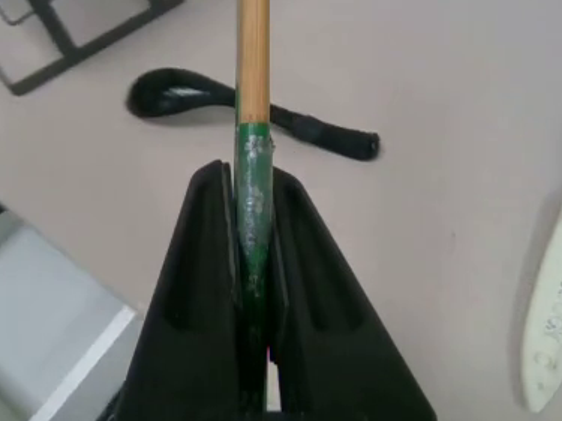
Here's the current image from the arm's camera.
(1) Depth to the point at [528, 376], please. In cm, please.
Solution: Approx. 28.2 centimetres
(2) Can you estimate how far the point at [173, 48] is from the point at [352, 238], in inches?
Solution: Approx. 8.1 inches
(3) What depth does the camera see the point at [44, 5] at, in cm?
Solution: Approx. 28.9 centimetres
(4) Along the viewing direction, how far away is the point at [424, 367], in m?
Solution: Approx. 0.281 metres
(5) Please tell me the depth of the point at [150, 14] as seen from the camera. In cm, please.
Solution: Approx. 38.4 centimetres
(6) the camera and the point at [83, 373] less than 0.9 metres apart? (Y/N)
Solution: Y
